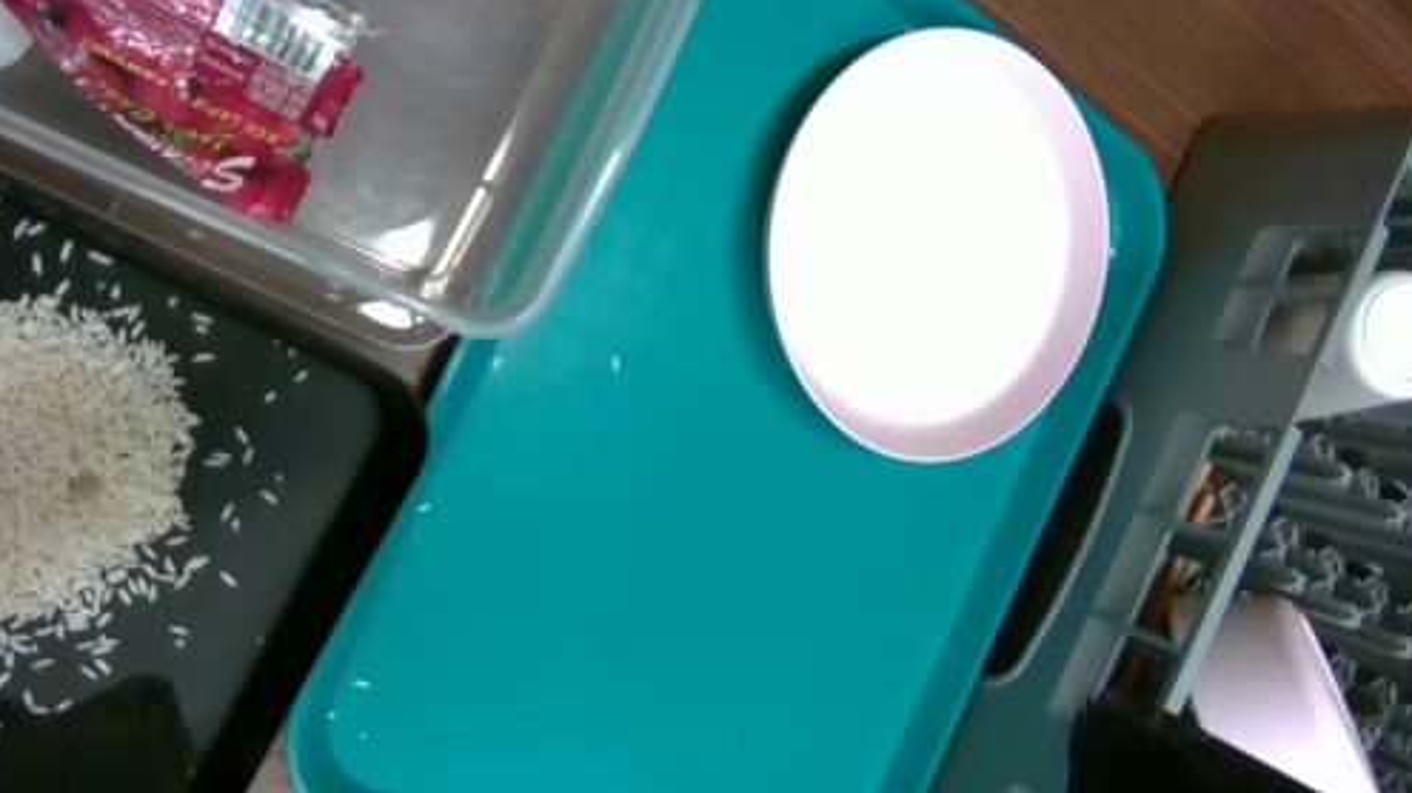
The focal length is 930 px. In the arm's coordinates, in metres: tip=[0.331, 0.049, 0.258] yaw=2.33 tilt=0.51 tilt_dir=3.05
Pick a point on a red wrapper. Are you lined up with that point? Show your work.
Red wrapper: at (203, 55)
Going straight down, the gripper lands at: (348, 401)
Offset right in the image ≈ -0.043 m
Offset up in the image ≈ 0.110 m
Image right, in the arm's axes = (cos(yaw), sin(yaw)) = (cos(2.33), sin(2.33)) = (-0.688, 0.725)
Image up, in the arm's axes = (-sin(yaw), cos(yaw)) = (-0.725, -0.688)
Move = offset right × image right + offset up × image up = -0.043 × (-0.688, 0.725) + 0.110 × (-0.725, -0.688) = (-0.050, -0.107) m
New position = tip + move = (0.331, 0.049) + (-0.050, -0.107) = (0.281, -0.058) m
Distance to move = √((-0.050)² + (-0.107)²) = 0.118 m
Lined up (within 0.02 m)? 0.118 ≥ 0.02, so no
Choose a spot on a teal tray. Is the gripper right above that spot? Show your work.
Teal tray: at (634, 700)
Going straight down, the gripper lands at: (348, 401)
Offset right in the image ≈ 0.115 m
Offset up in the image ≈ -0.134 m
Image right, in the arm's axes = (cos(yaw), sin(yaw)) = (cos(2.33), sin(2.33)) = (-0.688, 0.725)
Image up, in the arm's axes = (-sin(yaw), cos(yaw)) = (-0.725, -0.688)
Move = offset right × image right + offset up × image up = 0.115 × (-0.688, 0.725) + (-0.134) × (-0.725, -0.688) = (0.018, 0.176) m
New position = tip + move = (0.331, 0.049) + (0.018, 0.176) = (0.349, 0.225) m
Distance to move = √(0.018² + 0.176²) = 0.177 m
Lined up (within 0.02 m)? 0.177 ≥ 0.02, so no
